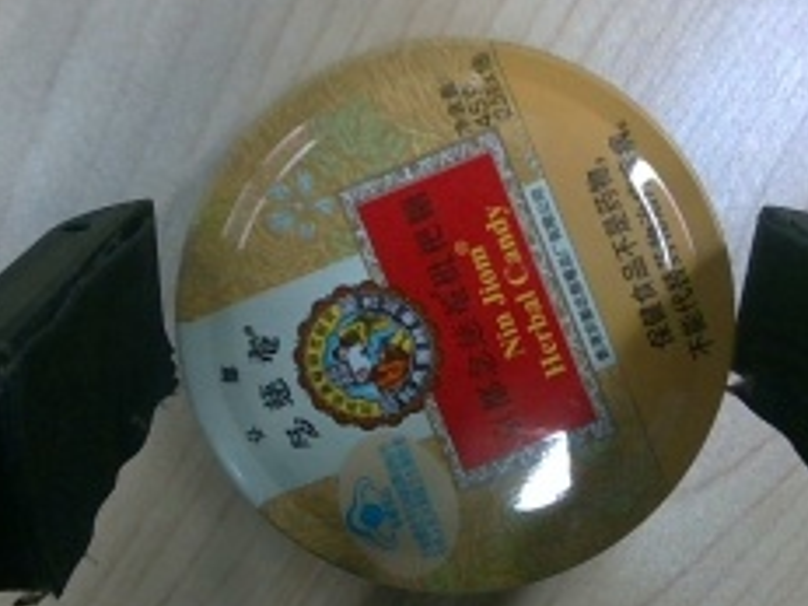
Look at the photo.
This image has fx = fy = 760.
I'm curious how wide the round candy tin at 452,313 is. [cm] It's about 6.1 centimetres across.
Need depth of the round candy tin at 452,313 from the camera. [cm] Around 8.2 centimetres.
